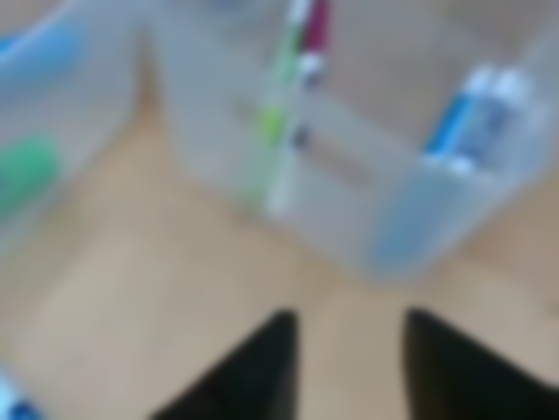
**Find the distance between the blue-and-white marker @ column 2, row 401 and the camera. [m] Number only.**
0.181

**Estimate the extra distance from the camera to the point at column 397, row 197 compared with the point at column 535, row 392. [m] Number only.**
0.117

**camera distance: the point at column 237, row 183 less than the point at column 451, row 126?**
yes

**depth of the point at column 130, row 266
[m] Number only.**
0.218

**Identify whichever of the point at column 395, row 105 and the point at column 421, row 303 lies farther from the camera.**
point at column 395, row 105

